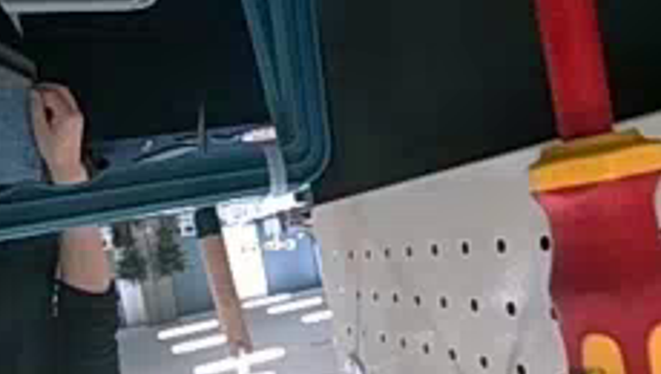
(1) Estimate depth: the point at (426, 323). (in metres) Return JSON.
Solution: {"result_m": 0.352}
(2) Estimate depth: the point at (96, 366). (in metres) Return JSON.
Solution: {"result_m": 1.042}
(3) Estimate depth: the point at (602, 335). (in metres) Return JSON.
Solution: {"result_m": 0.111}
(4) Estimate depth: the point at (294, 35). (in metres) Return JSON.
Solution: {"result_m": 0.176}
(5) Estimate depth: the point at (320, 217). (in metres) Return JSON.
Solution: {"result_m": 0.486}
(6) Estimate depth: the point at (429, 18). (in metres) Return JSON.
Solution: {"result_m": 0.340}
